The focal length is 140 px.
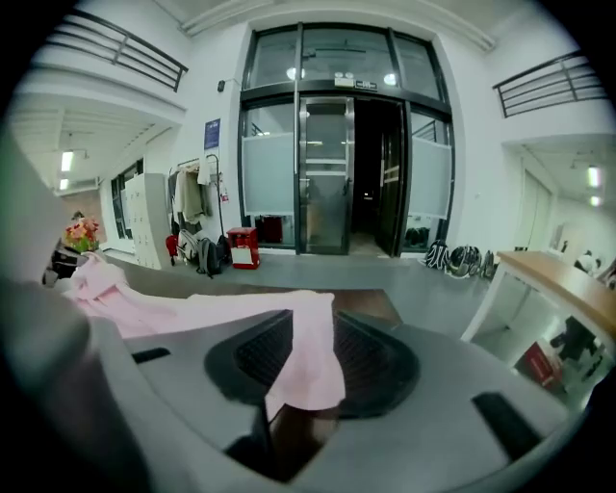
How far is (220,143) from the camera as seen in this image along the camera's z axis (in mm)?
1674

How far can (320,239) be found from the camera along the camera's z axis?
90.71 inches

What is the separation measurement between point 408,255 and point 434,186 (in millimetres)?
1238

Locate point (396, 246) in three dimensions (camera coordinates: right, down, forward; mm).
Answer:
(1386, 96, 2156)

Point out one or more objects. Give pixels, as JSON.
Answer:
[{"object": "shirt", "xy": [309, 356]}]

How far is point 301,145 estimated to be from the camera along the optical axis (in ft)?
6.206

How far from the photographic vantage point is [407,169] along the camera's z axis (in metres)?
1.782

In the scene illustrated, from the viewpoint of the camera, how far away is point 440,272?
1.671m

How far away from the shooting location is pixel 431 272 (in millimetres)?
1705

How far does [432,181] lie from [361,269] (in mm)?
1860

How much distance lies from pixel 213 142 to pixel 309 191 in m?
1.651

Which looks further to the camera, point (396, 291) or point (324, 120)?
point (324, 120)

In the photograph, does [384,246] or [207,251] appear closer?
[207,251]

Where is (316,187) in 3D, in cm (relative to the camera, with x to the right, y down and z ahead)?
(8.6, -79.1, 206.2)

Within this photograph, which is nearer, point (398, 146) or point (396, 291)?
point (396, 291)

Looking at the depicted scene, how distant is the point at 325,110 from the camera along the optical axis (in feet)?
5.558

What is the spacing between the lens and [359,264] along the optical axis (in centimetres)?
204.6

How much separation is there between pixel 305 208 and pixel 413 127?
2.194m
